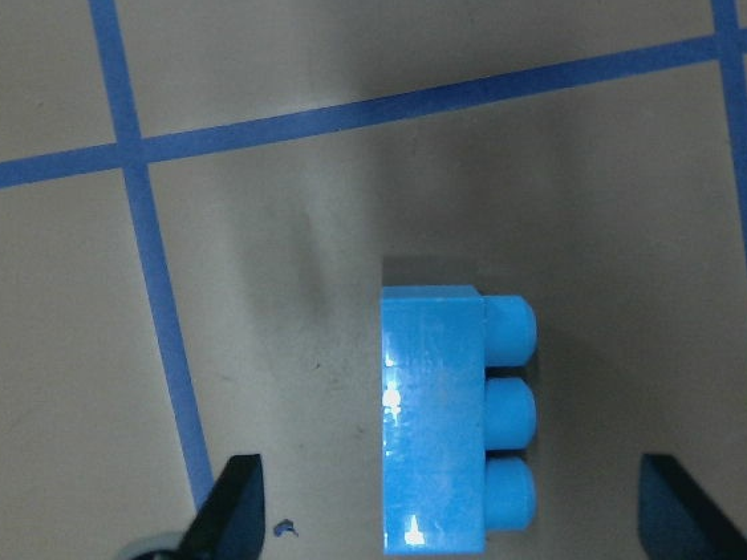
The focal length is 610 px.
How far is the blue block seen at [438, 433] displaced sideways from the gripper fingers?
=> I'd say 3 mm left.
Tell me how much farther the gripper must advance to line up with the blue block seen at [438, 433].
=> It's 38 mm.
